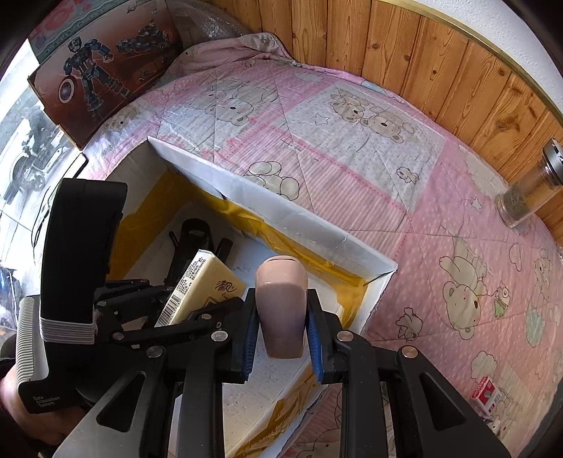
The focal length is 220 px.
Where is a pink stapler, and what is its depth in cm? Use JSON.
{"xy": [282, 310], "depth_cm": 9.6}
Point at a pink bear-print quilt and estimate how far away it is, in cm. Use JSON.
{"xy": [352, 148], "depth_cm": 28.5}
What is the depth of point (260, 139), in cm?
30.2
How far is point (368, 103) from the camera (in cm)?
32.7
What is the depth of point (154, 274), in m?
0.231
